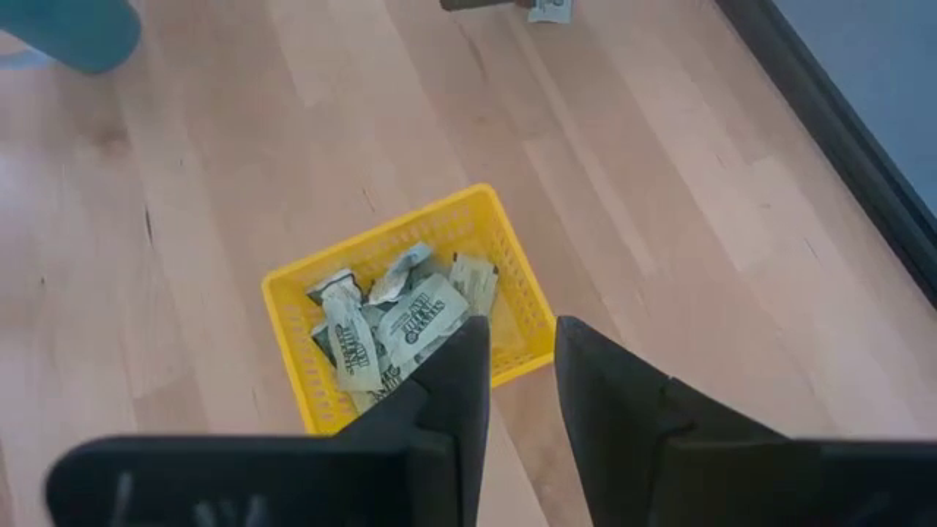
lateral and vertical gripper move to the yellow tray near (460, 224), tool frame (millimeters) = left: 16 / down: 32
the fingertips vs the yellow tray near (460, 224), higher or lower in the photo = lower
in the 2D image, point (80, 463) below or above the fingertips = below
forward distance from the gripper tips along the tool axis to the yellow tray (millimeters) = 208
